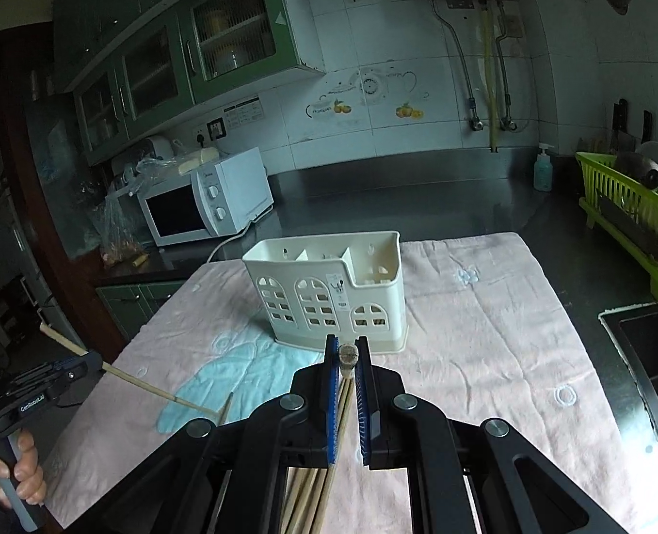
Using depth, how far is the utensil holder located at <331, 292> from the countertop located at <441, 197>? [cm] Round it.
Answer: ~69 centimetres
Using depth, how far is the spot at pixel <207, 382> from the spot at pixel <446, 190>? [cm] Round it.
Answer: ~91 centimetres
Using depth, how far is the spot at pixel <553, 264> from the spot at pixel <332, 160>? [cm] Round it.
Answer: ~88 centimetres
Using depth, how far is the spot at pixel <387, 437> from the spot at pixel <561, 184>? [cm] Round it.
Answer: ~107 centimetres
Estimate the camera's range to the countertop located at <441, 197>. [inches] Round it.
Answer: About 35 inches.
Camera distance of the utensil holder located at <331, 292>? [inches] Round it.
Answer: Estimated at 14 inches.
